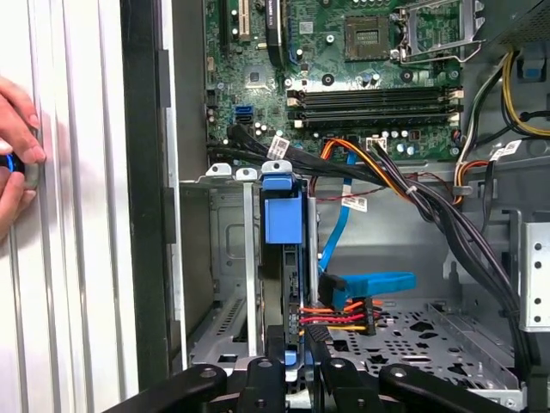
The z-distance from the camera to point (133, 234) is 18.8 centimeters.
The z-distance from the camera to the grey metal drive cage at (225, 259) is 35.8 centimeters.
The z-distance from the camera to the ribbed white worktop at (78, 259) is 37.9 centimeters.
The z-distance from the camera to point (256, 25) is 33.0 centimeters.
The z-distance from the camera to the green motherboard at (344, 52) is 32.8 centimeters.
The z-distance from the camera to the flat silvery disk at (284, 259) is 20.4 centimeters.
